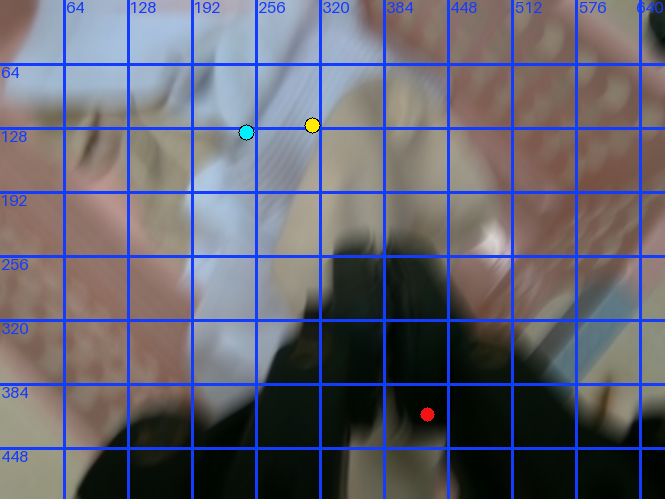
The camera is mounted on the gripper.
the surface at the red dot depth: 80 millimeters
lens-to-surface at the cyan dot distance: 193 millimeters
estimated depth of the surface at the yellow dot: 206 millimeters
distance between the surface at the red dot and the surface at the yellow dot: 154 millimeters
